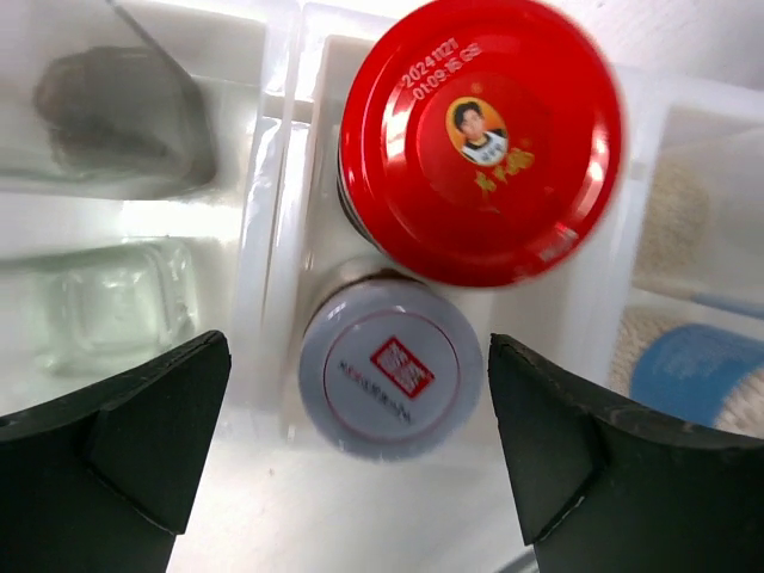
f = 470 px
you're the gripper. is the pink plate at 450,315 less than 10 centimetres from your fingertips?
no pink plate visible
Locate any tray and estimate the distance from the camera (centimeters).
267,180, 16 centimetres
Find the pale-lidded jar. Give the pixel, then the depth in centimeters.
387,371, 15 centimetres
